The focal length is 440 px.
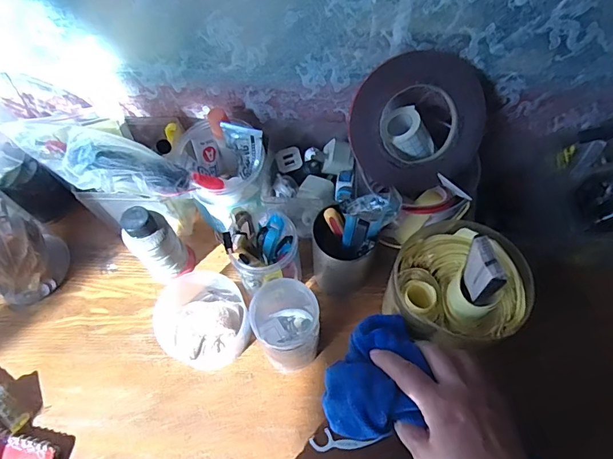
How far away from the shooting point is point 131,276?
0.561 metres

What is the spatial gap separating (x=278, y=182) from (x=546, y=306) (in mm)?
332

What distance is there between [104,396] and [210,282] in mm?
168

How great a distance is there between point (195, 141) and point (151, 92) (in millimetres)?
71

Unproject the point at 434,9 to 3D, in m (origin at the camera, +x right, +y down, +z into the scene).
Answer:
(0.115, -0.197, 0.396)

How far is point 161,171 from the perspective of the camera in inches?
17.06

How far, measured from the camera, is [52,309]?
53.8 cm

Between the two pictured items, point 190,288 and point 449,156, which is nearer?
point 449,156

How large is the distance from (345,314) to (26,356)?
37.4cm

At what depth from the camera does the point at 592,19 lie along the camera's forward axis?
39.7 centimetres

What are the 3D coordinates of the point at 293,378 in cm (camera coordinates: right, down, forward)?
(-1.5, 16.6, 49.0)

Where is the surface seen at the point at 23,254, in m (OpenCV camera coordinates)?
(-0.319, 0.028, 0.498)

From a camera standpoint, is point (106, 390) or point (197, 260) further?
point (197, 260)

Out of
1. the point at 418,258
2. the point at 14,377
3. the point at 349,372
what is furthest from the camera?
the point at 14,377

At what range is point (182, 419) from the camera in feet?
1.560

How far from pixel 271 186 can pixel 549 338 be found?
0.354 metres

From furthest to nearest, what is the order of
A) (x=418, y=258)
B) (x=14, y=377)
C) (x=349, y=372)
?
(x=14, y=377), (x=418, y=258), (x=349, y=372)

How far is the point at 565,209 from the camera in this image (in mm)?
477

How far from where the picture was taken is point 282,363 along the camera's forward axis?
49.3 centimetres

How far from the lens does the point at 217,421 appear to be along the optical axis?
47.5 centimetres

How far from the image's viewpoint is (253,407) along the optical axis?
0.481 m

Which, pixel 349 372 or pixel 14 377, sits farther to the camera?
pixel 14 377

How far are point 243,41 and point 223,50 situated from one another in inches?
0.98
